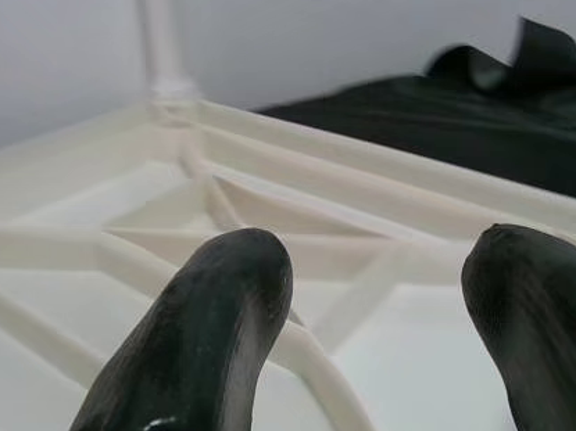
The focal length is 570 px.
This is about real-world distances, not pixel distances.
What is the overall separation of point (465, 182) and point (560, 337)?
0.342m

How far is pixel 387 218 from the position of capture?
388mm

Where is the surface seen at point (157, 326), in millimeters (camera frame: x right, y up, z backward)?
(-15, -13, -68)

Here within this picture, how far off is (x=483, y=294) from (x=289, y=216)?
0.326m

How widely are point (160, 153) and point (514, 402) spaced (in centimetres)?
44.9

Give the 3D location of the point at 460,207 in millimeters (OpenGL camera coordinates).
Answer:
(114, 6, -372)

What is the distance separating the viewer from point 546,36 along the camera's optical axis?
730 mm

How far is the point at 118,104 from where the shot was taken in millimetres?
561

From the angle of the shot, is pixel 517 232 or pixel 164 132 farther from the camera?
pixel 164 132

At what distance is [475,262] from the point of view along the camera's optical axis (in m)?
0.095

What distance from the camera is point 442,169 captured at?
406 mm

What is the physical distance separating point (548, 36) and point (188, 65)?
0.481 meters

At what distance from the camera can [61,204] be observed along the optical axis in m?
0.430

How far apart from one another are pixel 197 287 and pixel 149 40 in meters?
0.517

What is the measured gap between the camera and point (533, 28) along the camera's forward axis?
73.5 centimetres

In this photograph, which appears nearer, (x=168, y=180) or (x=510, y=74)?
(x=168, y=180)

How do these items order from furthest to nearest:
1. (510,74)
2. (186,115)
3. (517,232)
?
1. (510,74)
2. (186,115)
3. (517,232)

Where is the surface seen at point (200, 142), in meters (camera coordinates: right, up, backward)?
(-0.077, 0.065, -0.511)

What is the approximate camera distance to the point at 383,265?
1.162ft

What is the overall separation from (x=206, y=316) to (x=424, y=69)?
2.645 ft

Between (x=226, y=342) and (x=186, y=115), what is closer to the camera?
(x=226, y=342)

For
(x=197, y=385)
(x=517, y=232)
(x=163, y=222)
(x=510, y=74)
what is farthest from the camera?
(x=510, y=74)

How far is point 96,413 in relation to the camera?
0.062 meters
